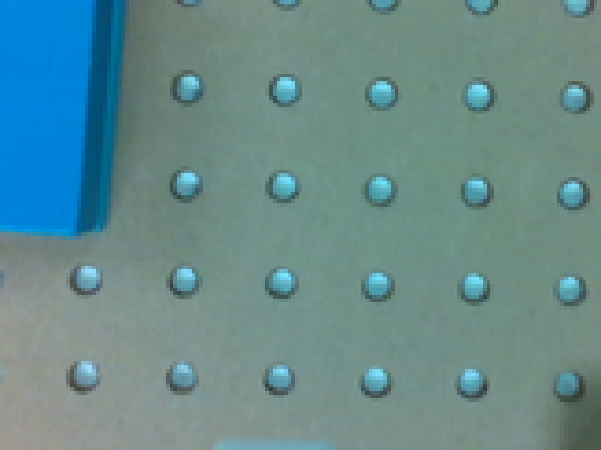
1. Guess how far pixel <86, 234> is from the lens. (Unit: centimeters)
~30.1 centimeters
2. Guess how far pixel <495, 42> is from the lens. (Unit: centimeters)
~29.1 centimeters
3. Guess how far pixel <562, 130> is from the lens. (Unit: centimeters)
~29.2 centimeters
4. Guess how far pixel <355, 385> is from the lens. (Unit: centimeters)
~29.9 centimeters
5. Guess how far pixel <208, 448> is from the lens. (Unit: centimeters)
~30.3 centimeters
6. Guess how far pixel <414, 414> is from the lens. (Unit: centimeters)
~29.9 centimeters
